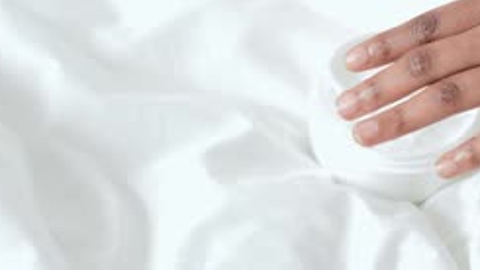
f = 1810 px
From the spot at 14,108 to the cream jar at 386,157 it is 17.1 cm.
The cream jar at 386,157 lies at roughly 80.3 cm from the camera.
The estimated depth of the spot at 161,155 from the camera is 80.8 cm.
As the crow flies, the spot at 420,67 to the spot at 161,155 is 12.2 cm.
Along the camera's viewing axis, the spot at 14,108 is 81.9 cm out.
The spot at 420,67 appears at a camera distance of 80.5 cm.
